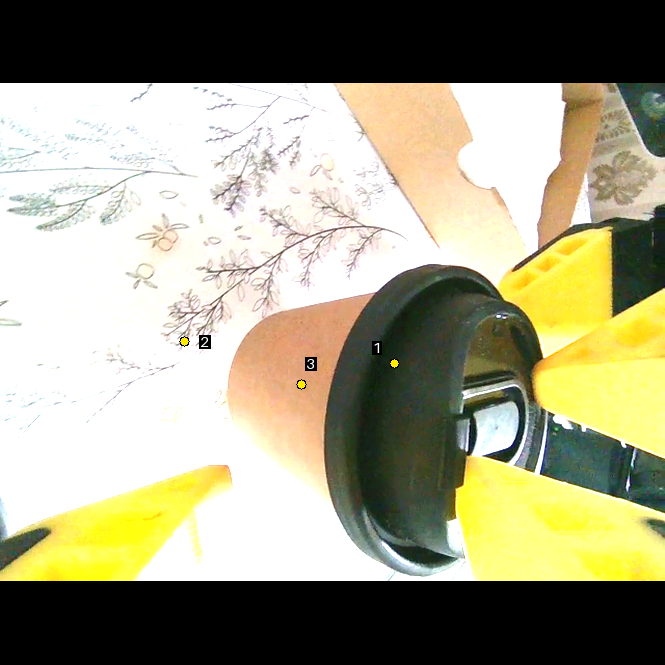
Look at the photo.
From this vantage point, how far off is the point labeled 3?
I'd say 114 millimeters.
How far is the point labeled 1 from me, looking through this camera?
96 millimeters, roughly.
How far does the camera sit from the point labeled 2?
It's about 157 millimeters away.
